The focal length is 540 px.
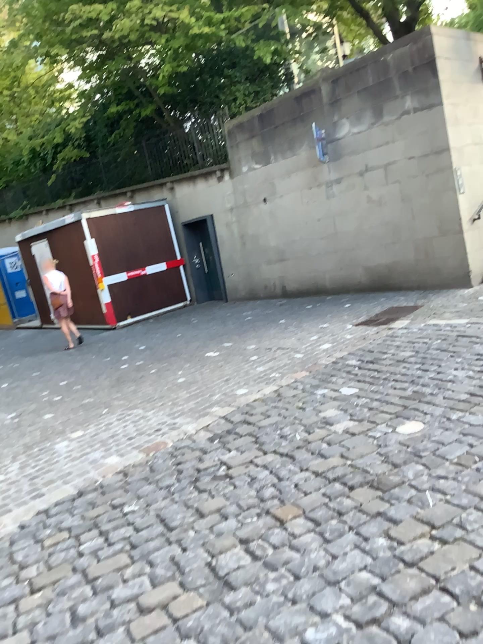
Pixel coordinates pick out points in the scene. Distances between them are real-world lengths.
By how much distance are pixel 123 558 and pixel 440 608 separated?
4.68ft

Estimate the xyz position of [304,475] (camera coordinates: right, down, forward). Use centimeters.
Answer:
(35, 89, 297)

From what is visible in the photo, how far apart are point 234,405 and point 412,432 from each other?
1.75 meters

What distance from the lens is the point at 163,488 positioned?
323 centimetres

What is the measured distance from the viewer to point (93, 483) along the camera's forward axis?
139 inches

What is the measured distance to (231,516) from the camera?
2.71 meters

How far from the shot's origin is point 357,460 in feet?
9.87

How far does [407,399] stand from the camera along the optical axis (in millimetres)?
3771

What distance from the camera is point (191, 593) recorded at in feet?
7.05

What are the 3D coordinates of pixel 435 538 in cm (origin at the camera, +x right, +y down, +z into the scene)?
(78, 89, 214)

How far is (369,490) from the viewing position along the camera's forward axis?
2.63m

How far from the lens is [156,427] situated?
4398 millimetres

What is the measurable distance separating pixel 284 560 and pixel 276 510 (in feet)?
1.41

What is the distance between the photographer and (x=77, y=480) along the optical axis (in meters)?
3.62

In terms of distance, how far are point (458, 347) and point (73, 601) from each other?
12.2 ft

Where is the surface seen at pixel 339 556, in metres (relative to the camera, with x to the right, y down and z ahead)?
(0.40, 0.98, 2.18)
